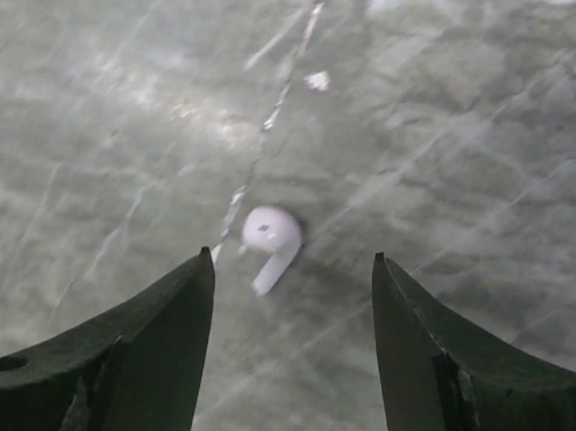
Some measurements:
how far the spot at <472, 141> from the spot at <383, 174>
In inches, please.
Around 1.1 in, point to point.
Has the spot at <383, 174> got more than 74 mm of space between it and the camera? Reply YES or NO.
YES.
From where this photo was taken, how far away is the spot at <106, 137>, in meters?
I'd say 0.184 m.
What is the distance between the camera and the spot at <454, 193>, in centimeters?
Roughly 15.6 cm from the viewpoint.
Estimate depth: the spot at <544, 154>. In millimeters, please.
That's 146 mm.
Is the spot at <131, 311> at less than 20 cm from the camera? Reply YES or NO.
YES.
